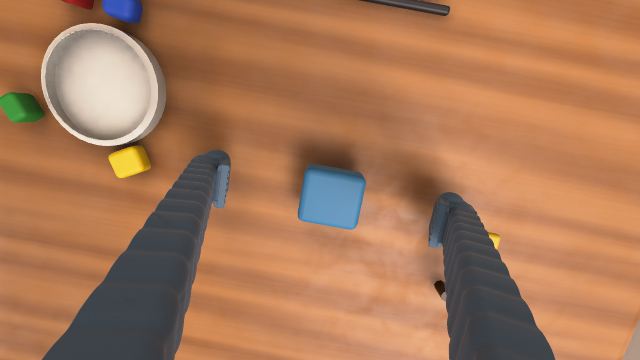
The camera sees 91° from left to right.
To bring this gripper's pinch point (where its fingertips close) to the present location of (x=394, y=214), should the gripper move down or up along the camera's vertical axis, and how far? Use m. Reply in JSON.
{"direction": "down", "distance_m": 0.022}

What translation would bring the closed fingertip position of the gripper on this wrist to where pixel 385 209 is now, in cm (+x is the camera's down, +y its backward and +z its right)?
(1.6, -2.5, 5.8)

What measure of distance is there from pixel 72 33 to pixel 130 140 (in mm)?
108

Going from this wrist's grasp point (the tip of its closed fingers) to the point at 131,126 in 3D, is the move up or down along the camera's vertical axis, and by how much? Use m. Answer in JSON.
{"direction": "up", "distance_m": 0.067}

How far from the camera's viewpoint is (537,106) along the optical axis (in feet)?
0.993

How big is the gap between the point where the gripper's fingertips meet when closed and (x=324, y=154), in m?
0.043

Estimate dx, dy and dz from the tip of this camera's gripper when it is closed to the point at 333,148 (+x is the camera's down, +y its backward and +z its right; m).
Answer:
(-0.046, -0.013, 0.004)

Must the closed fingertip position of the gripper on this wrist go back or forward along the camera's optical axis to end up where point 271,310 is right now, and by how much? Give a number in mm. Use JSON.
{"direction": "forward", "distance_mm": 52}

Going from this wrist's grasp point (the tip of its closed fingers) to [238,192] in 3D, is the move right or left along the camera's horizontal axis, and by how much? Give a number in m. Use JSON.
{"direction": "left", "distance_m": 0.094}

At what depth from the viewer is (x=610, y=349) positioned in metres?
0.353

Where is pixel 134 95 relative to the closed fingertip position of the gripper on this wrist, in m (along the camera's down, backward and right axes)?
(-0.097, -0.006, -0.191)

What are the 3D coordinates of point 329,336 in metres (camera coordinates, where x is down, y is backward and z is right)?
(0.177, -0.359, 0.011)

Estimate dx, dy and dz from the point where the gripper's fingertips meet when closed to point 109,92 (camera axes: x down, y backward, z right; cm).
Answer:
(-9.9, -0.6, -21.5)

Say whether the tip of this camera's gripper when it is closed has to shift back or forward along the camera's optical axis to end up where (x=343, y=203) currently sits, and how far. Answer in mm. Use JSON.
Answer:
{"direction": "back", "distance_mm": 26}

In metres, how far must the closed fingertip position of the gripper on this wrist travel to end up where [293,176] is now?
0.046

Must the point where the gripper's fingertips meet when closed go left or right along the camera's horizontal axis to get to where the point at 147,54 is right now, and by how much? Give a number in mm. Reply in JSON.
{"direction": "left", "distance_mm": 168}

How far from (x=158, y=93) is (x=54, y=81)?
4.27 inches

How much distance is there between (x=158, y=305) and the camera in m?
0.081

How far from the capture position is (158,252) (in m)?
0.108

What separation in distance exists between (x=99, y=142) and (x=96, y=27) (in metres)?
0.103
